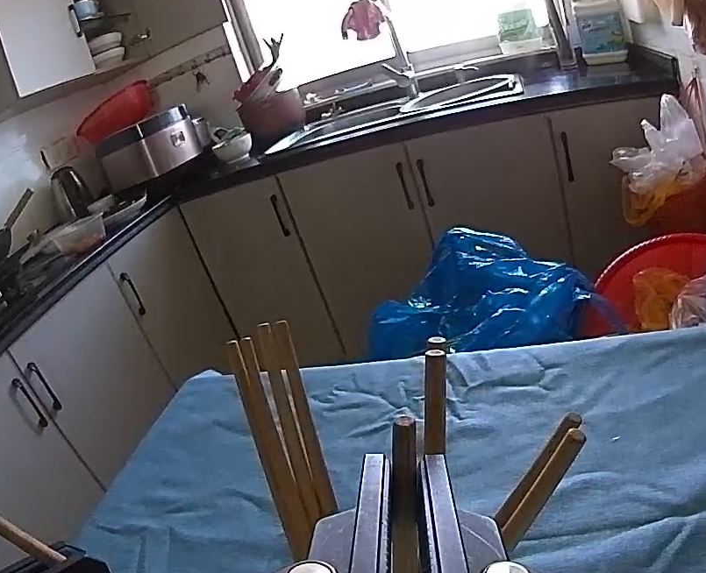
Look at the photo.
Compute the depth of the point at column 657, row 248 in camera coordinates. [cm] 76.4 cm
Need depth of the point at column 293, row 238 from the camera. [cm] 155.3 cm
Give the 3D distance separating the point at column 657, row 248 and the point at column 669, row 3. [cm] 42.8 cm
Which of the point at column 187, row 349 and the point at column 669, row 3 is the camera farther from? the point at column 187, row 349
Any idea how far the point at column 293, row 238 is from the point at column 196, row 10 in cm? 104.3 cm
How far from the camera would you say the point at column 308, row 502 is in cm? 20.2 cm
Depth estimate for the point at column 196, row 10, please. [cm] 180.3 cm
